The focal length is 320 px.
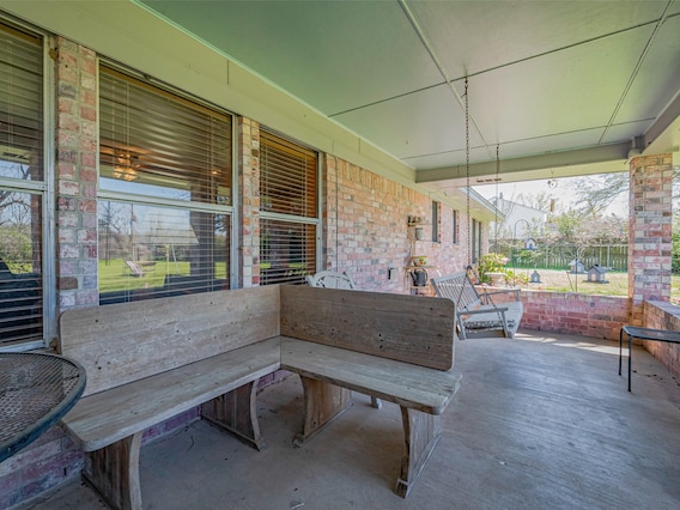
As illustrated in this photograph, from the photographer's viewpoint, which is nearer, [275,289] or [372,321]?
[372,321]

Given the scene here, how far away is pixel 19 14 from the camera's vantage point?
1.58 metres

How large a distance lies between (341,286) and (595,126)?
137 inches

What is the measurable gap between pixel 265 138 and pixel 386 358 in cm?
234

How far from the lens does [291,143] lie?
342 cm

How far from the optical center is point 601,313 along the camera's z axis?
4724mm

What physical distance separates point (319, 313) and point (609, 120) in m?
3.84

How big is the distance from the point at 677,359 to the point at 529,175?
313 cm

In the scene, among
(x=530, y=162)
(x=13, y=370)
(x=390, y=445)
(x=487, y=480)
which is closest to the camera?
(x=13, y=370)

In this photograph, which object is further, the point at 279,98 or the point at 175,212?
the point at 279,98

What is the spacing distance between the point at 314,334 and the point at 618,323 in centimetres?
466

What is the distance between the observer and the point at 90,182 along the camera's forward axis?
1.87 meters

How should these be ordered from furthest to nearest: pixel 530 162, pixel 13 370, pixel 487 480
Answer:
1. pixel 530 162
2. pixel 487 480
3. pixel 13 370

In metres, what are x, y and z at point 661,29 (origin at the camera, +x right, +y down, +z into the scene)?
(2.08, -1.46, 2.10)

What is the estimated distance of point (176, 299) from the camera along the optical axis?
209cm

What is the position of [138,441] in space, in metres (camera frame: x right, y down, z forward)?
(-0.98, 0.90, 1.52)

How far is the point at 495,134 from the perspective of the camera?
400 cm

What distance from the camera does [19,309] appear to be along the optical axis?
5.53 feet

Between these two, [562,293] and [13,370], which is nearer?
[13,370]

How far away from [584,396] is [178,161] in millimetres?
3980

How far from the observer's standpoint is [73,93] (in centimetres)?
179

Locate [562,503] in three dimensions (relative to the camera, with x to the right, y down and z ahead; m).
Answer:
(1.15, 1.29, 1.68)

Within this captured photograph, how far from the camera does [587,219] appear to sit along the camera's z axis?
12.3 meters
